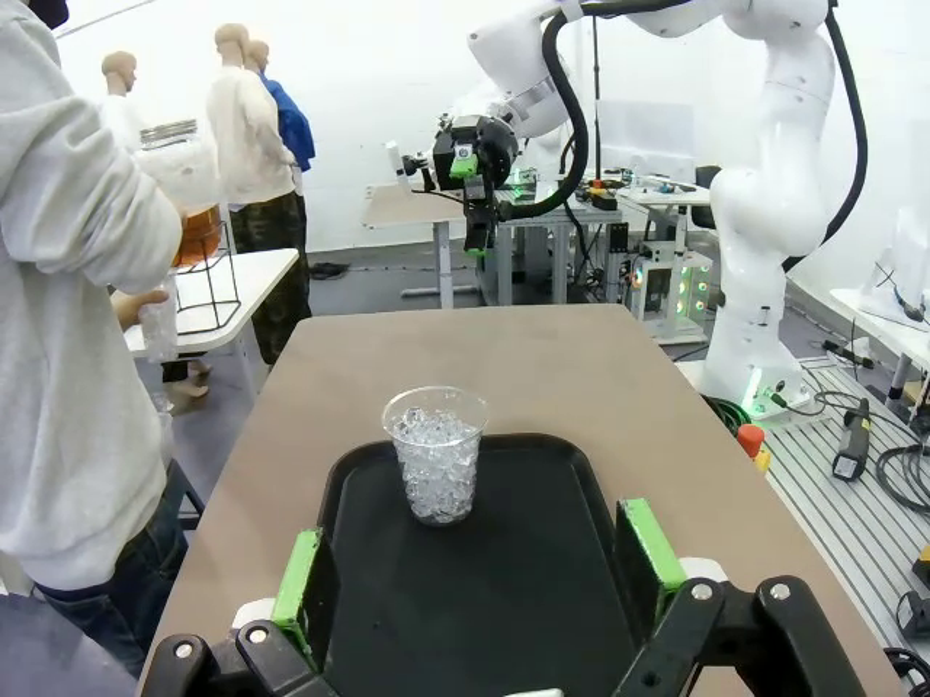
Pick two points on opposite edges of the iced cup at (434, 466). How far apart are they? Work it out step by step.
Actual size ≈ 12.6 cm
Opposite edges: (434, 386), (434, 524)
Apparent size = 524 - 386 = 138 px
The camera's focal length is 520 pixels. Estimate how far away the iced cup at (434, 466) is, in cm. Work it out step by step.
Distance from the camera = focal length · actual size / apparent size = 520 · 12.6 / 138 = 47.5 cm
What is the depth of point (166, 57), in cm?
307.6
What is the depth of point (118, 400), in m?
0.458
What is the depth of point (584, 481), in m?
0.509
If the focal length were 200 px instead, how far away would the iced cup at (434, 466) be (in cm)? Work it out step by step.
Distance from the camera = focal length · actual size / apparent size = 200 · 12.6 / 138 = 18.3 cm
